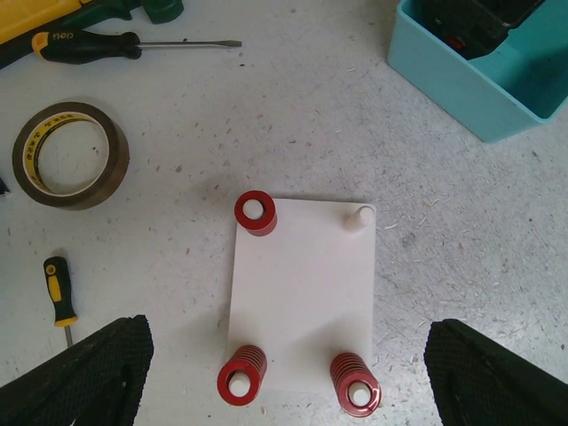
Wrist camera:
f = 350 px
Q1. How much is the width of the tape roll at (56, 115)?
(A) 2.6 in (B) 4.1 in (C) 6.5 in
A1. B

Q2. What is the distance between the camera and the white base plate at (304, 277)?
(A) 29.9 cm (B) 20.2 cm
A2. A

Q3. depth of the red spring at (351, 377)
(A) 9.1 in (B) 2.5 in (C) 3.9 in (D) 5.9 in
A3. A

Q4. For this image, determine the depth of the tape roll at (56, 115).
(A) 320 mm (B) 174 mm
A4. A

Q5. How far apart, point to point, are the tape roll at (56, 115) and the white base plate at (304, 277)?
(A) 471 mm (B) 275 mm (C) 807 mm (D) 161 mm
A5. B

